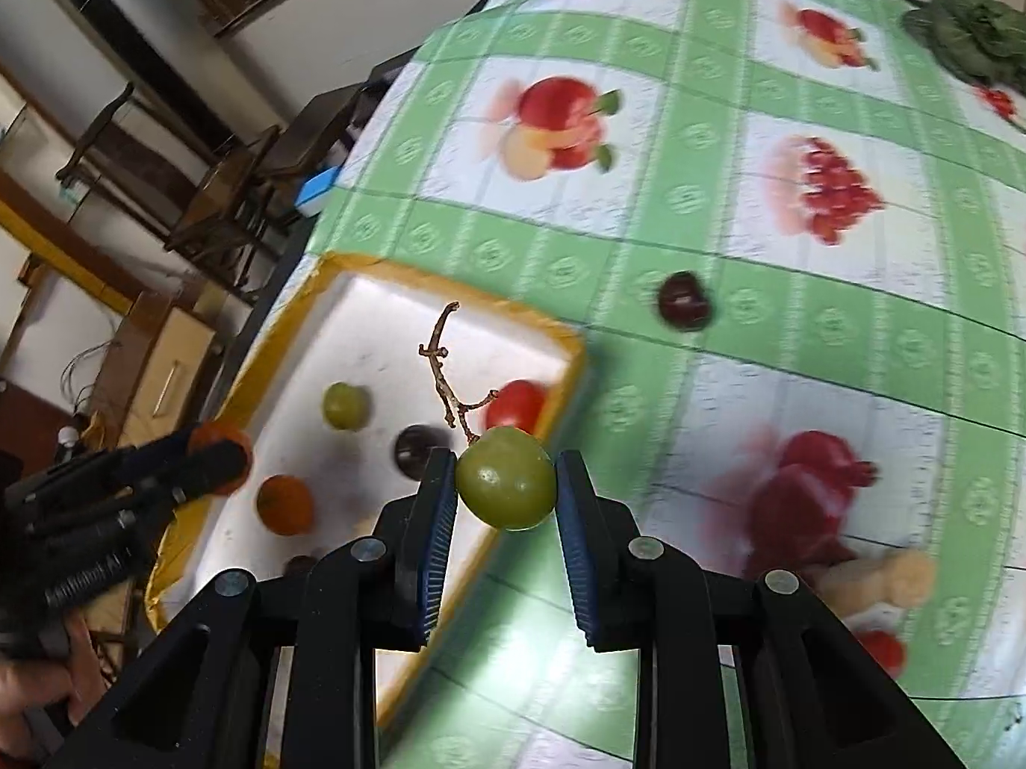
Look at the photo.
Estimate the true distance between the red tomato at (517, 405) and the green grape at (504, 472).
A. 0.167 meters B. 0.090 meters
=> B. 0.090 meters
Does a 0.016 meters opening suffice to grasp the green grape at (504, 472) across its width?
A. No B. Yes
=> A. No
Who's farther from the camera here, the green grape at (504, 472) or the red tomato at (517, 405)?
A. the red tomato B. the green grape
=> A. the red tomato
